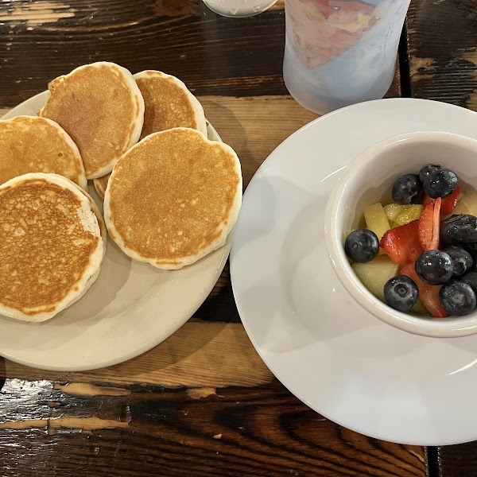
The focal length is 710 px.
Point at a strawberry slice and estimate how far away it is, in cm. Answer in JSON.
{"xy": [426, 292], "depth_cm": 34.1}
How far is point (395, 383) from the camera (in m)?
0.367
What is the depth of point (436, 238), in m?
0.336
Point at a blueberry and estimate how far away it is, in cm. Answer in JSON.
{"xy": [401, 292], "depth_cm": 32.6}
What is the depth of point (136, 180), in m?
0.416
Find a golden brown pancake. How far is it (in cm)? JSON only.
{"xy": [172, 198], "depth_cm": 41.1}
